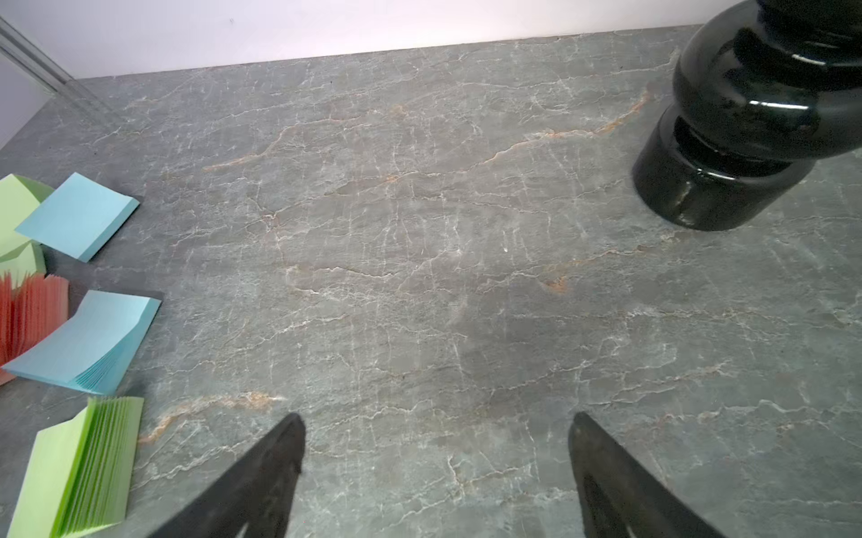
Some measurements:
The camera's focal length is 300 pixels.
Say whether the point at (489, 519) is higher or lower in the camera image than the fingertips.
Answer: lower
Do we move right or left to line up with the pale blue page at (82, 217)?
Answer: left
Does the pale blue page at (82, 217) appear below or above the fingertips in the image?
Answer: above
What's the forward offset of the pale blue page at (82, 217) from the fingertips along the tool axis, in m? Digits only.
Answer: 0.241
